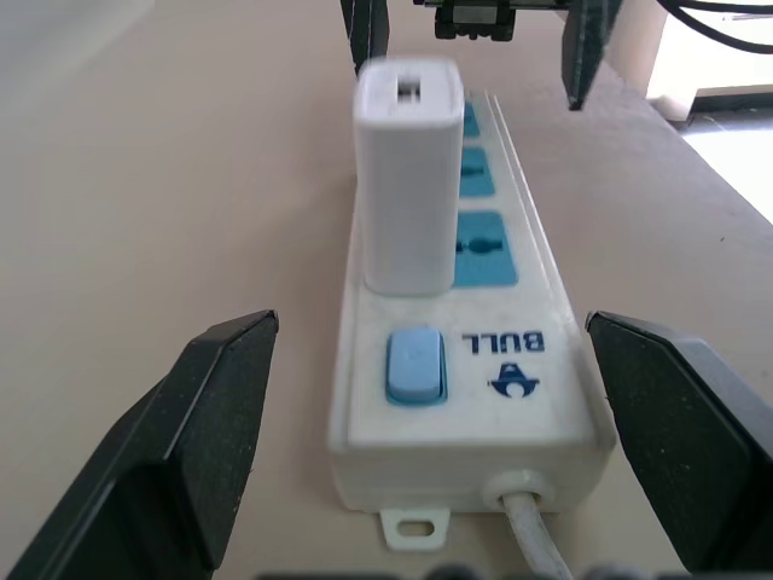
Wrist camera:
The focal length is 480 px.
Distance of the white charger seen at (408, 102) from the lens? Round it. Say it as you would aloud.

Ten centimetres.

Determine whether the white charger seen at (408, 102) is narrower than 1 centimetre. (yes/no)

No.

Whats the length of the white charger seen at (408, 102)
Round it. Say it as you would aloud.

Six centimetres.

